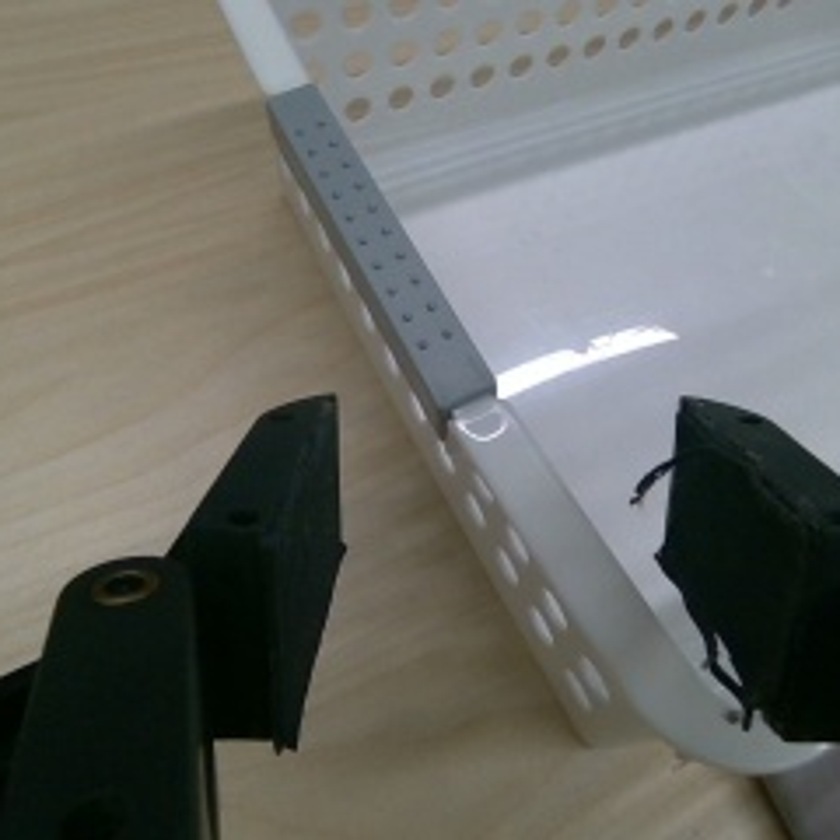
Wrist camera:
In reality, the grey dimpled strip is 1.2cm wide.
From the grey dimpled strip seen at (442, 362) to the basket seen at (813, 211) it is 19.9cm.
